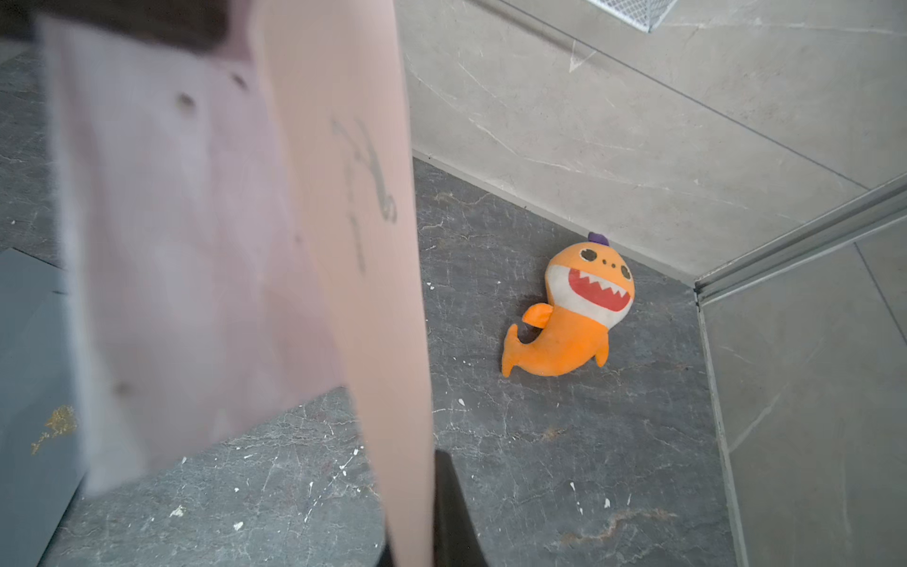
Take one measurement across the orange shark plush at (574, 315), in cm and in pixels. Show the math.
Actual size ≈ 19.5 cm
Endpoints: (538, 375), (614, 250)
Size in the image = √((614 - 538)² + (375 - 250)²) = 146 px
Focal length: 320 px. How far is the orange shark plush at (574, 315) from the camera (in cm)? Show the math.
Distance from the camera = focal length × actual size / size in the image = 320 × 19.5 / 146 = 42.7 cm
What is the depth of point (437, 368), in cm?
40.1
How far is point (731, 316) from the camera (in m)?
0.589
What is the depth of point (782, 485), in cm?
44.9
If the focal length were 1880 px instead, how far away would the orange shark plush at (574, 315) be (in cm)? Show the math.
Distance from the camera = focal length × actual size / size in the image = 1880 × 19.5 / 146 = 251.1 cm
